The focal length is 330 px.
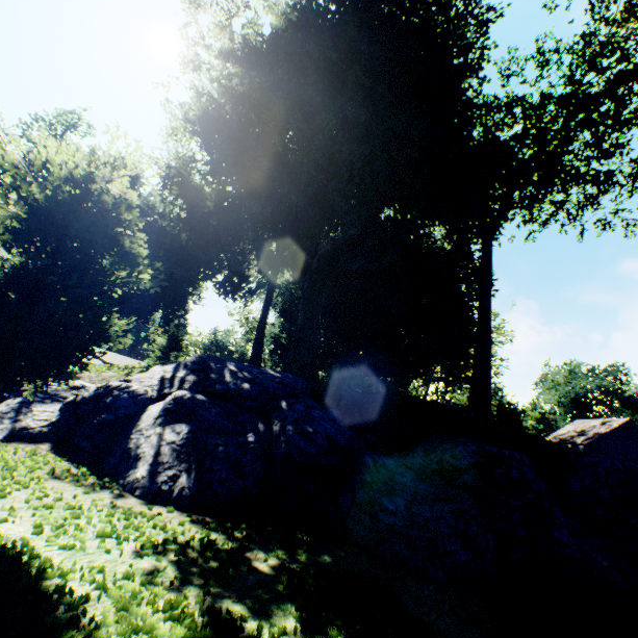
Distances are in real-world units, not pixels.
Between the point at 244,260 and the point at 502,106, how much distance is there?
17.8m

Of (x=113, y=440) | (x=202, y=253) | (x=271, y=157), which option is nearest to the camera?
(x=113, y=440)

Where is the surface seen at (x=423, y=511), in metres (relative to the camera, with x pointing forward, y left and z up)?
(6.04, -1.87, -3.47)

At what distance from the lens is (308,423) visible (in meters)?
7.38

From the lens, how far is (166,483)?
18.8 feet

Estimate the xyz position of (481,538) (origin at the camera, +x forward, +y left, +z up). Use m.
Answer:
(5.76, -2.78, -3.76)

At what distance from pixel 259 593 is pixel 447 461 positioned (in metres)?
4.77

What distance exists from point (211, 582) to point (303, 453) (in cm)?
316

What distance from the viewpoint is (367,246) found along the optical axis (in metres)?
30.9

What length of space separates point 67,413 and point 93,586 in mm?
6271

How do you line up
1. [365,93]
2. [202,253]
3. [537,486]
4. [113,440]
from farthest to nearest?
1. [202,253]
2. [365,93]
3. [113,440]
4. [537,486]

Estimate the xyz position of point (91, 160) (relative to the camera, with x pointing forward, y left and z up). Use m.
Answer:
(4.70, 3.26, 2.26)

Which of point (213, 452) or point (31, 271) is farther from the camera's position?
point (213, 452)

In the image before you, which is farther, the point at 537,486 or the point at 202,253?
the point at 202,253

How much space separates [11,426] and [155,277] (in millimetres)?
32128

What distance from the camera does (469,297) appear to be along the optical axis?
109 ft

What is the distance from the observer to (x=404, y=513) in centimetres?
579

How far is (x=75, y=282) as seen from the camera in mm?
4324

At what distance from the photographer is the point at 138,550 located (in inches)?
152

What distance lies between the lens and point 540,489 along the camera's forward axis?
21.4 feet

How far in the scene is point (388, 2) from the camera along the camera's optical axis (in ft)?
54.8

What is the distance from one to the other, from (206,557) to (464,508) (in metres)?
4.66

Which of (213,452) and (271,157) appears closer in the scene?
(213,452)
